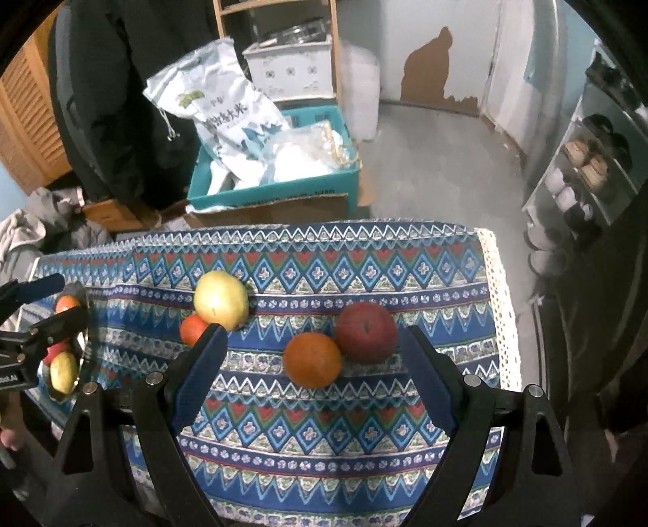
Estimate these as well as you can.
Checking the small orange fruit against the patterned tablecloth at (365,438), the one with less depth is the patterned tablecloth.
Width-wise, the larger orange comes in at 64mm.
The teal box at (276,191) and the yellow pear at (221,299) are 260mm apart.
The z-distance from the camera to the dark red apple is 241mm.
